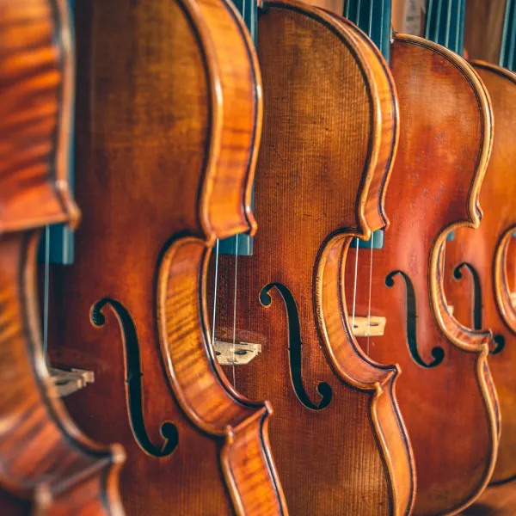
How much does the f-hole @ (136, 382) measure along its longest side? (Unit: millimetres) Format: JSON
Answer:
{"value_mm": 79}
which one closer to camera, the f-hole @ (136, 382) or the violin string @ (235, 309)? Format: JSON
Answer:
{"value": "f-hole"}
